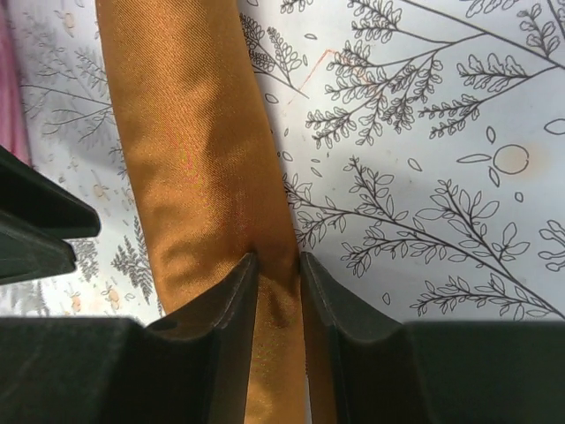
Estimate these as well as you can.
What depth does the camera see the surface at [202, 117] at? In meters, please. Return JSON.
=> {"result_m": 0.12}
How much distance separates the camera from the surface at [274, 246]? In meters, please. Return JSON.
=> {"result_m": 0.14}
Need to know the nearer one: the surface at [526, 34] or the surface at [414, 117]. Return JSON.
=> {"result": "surface at [526, 34]"}
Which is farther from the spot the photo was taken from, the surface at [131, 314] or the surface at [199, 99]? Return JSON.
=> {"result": "surface at [131, 314]"}
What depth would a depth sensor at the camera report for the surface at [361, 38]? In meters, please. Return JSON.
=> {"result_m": 0.11}
